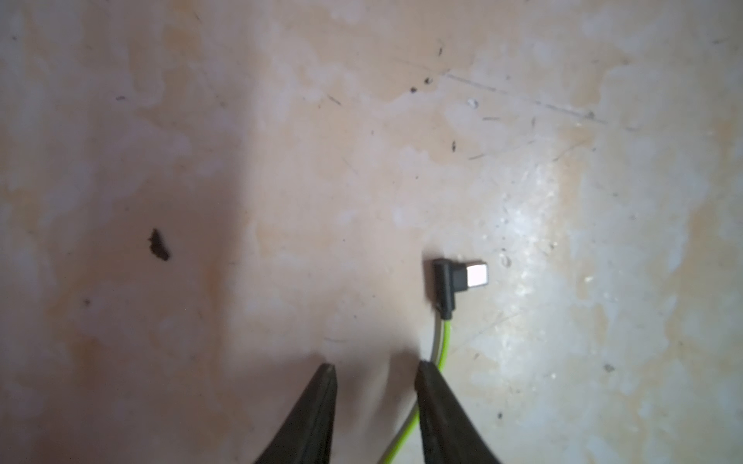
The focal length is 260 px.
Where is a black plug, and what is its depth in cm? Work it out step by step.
Position in the image: (455, 276)
Edges: (435, 290), (480, 285)
Apparent size = √((480 − 435)² + (290 − 285)²) = 45 px
Real size ≈ 1.7 cm
Distance from the camera = focal length × real size / apparent size = 260 × 1.7 / 45 = 9.8 cm
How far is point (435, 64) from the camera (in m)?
0.090
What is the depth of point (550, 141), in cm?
9.1
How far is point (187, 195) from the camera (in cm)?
9.6
